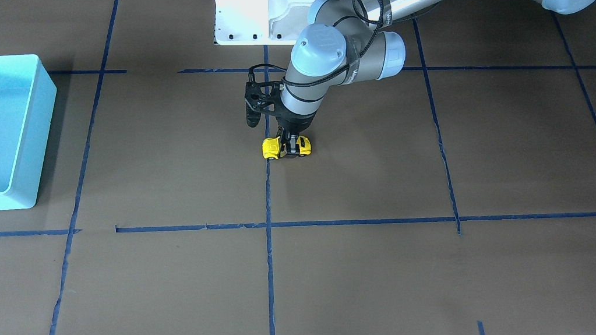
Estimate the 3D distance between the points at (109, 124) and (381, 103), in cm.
63.6
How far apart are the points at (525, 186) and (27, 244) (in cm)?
105.0
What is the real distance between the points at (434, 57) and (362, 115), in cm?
26.5
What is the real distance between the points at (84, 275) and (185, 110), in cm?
40.8
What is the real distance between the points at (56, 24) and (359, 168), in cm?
84.3
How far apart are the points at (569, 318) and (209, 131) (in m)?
0.834
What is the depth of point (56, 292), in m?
0.759
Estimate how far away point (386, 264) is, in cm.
81.0
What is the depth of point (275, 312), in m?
0.764
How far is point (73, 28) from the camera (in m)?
1.018
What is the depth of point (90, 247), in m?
0.798
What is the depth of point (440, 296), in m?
0.787
